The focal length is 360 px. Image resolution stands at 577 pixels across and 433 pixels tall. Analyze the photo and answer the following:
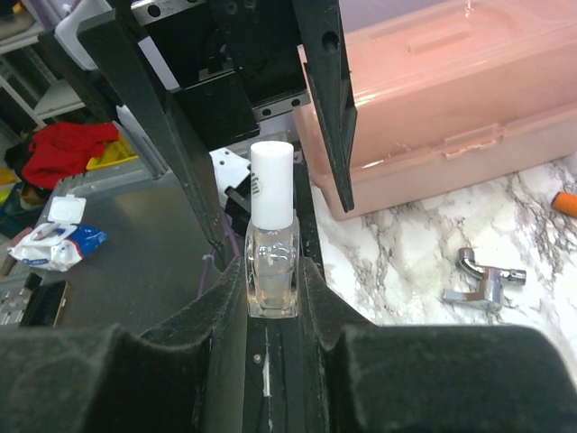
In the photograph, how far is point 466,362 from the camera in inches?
1.27

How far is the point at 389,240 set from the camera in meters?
0.537

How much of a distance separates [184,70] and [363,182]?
346 millimetres

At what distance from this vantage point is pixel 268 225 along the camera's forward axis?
131mm

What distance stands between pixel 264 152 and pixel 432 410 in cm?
10.2

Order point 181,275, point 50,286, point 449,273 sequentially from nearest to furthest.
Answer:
1. point 449,273
2. point 181,275
3. point 50,286

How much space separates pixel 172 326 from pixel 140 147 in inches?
28.38

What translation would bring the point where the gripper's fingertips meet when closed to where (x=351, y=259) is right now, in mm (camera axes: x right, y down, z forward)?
(97, 42, 384)

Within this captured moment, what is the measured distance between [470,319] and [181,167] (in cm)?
40.7

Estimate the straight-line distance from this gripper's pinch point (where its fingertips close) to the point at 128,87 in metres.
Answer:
0.113

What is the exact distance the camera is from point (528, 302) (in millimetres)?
431

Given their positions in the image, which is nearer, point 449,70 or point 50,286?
point 449,70

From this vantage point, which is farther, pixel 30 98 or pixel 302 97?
pixel 30 98

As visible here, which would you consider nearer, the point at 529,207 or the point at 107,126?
the point at 529,207

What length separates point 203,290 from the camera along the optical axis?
0.559 meters

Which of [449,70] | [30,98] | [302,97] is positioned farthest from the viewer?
[30,98]

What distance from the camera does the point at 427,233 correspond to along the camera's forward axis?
1.730 feet

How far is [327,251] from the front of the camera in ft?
1.814

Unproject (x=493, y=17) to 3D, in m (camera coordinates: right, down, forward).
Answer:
(0.266, -0.264, 0.459)

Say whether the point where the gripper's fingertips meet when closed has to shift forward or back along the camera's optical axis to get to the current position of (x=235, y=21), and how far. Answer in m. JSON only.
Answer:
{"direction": "forward", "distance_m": 0.027}

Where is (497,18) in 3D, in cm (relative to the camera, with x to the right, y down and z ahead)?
(26.9, -26.0, 45.6)

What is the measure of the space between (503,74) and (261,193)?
425 mm

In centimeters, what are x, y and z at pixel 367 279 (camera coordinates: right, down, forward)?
(10.9, 8.7, 50.7)

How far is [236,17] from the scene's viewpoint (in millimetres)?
175

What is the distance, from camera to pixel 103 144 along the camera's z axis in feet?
6.485

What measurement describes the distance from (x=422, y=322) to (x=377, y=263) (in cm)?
10.3

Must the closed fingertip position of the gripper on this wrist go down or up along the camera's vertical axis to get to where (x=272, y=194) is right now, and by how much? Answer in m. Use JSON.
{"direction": "up", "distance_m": 0.028}
